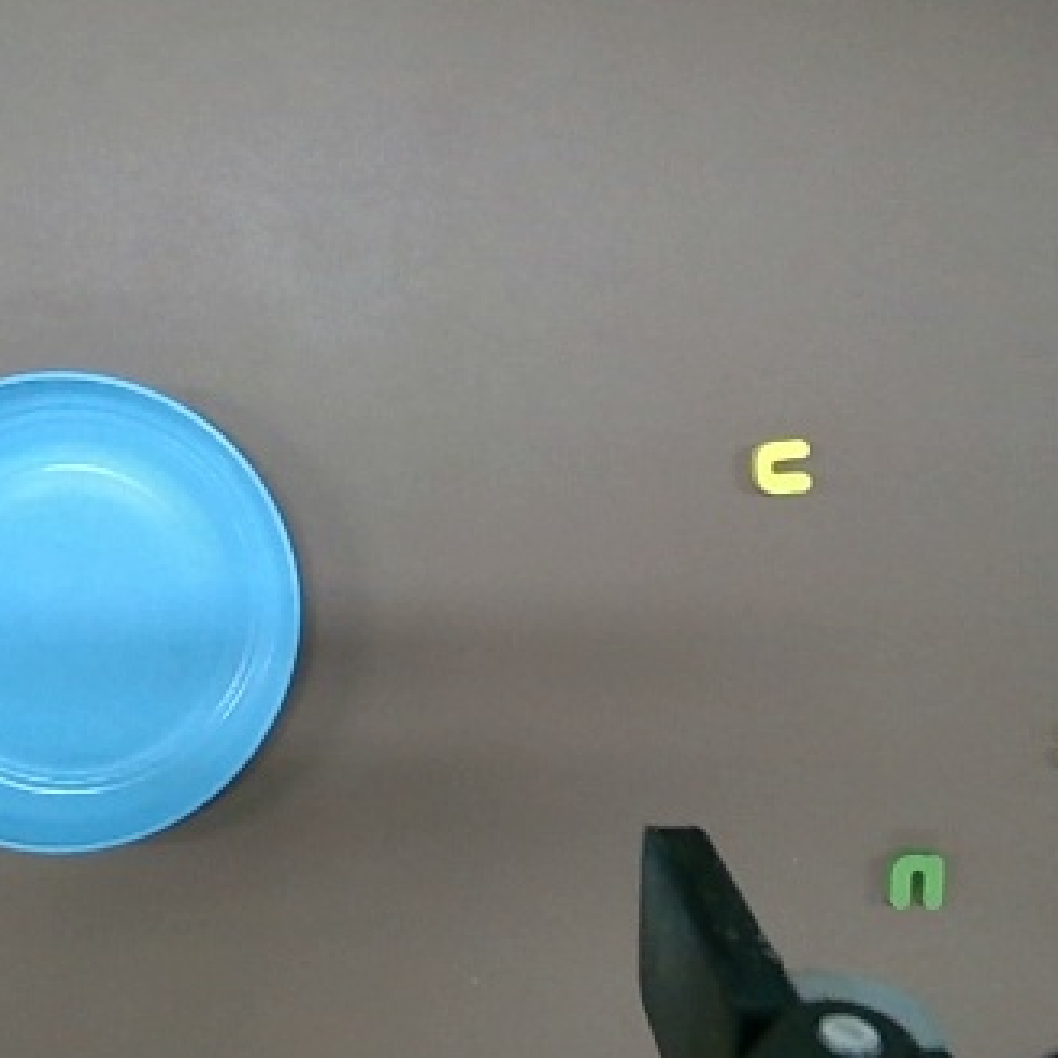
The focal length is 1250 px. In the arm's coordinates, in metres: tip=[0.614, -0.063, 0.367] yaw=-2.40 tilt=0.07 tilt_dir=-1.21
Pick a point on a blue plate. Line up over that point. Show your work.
Blue plate: pixel (59, 611)
Where the gripper would land: (310, 509)
Offset right in the image ≈ -0.107 m
Offset up in the image ≈ -0.039 m
Image right, in the arm's axes = (cos(yaw), sin(yaw)) = (cos(-2.40), sin(-2.40)) = (-0.737, -0.675)
Image up, in the arm's axes = (-sin(yaw), cos(yaw)) = (0.675, -0.737)
Move = offset right × image right + offset up × image up = -0.107 × (-0.737, -0.675) + (-0.039) × (0.675, -0.737) = (0.053, 0.101) m
Target = tip + move = (0.614, -0.063) + (0.053, 0.101) = (0.667, 0.038) m
Distance to move = √(0.053² + 0.101²) = 0.114 m
Lined up before the move (within 0.02 m)? 0.114 ≥ 0.02, so no
